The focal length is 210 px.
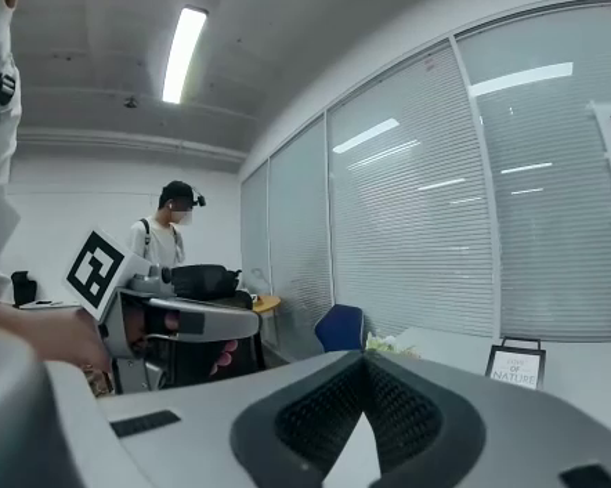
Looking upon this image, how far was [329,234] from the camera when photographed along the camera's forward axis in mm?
1582

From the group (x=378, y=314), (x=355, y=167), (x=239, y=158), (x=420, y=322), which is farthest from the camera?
(x=239, y=158)

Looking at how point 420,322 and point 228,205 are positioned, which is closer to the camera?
point 420,322

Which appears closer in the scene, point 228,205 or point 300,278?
point 300,278

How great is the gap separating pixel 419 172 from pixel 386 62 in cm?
89.0

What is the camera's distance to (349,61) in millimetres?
1426

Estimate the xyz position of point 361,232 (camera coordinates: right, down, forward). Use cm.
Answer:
(35.8, -7.3, 131.6)

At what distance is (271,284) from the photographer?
8.360 ft

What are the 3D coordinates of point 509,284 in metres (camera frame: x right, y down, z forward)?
(0.828, 0.168, 0.592)

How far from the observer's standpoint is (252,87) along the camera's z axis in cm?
278.1

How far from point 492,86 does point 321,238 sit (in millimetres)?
1492

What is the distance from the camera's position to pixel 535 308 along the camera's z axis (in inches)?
19.26

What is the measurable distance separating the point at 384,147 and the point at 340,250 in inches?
30.08

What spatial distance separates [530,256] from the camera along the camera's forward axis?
1.721 feet

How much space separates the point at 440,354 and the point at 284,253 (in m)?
1.811

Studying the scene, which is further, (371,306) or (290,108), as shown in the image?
(290,108)

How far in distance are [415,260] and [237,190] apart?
11.063ft

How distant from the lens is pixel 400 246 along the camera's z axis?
1.063m

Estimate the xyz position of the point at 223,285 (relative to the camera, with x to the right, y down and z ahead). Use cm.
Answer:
(-43.2, 21.0, 109.5)

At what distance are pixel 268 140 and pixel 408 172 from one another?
2149 millimetres

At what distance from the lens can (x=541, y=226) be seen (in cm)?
48.7

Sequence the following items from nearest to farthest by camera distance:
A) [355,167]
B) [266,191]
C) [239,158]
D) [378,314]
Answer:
[378,314], [355,167], [266,191], [239,158]

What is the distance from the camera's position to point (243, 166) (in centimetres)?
344.8
